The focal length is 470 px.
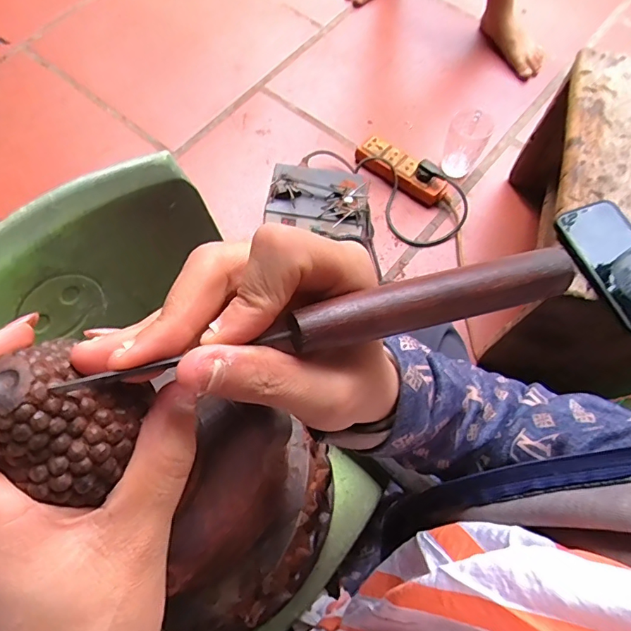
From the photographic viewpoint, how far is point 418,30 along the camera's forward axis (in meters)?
1.06

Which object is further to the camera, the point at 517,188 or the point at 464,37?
the point at 464,37

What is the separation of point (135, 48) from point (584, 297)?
3.422 ft

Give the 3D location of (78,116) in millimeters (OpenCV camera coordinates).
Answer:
(-482, -404, 946)

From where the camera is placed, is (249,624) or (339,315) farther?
(249,624)

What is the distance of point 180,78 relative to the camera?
1027 millimetres

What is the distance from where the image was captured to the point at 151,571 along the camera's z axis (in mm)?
151

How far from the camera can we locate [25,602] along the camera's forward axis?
130 millimetres

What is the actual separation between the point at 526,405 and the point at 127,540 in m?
0.27

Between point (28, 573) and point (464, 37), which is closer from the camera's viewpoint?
point (28, 573)

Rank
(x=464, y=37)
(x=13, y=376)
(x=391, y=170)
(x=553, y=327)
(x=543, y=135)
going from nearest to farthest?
(x=13, y=376) < (x=553, y=327) < (x=543, y=135) < (x=391, y=170) < (x=464, y=37)

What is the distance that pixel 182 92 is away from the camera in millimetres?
1018

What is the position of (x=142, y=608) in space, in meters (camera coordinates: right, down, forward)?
(-0.056, 0.094, 0.148)

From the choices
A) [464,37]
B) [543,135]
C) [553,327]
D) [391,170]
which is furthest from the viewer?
[464,37]

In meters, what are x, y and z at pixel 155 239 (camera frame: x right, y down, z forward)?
(-0.136, -0.064, 0.394)

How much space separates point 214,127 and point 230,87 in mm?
111

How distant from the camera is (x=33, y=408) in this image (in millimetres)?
129

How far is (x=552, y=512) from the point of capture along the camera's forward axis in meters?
0.24

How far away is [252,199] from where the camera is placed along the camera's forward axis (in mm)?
901

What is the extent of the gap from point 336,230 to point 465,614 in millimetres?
629

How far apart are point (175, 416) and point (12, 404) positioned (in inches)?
1.87

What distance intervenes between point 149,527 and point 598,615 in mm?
182

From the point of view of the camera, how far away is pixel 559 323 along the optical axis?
604mm
